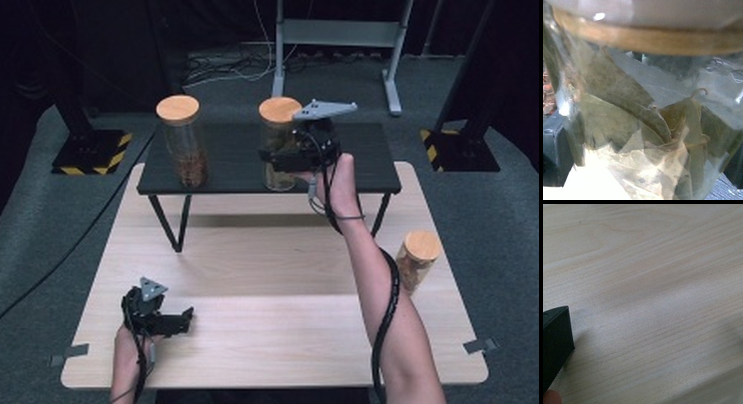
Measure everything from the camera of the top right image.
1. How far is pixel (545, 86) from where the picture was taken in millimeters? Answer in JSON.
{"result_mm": 189}
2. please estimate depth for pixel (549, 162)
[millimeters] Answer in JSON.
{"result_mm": 70}
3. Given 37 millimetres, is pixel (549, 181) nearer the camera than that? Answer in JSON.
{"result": false}
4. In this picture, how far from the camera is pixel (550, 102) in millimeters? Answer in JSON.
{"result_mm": 202}
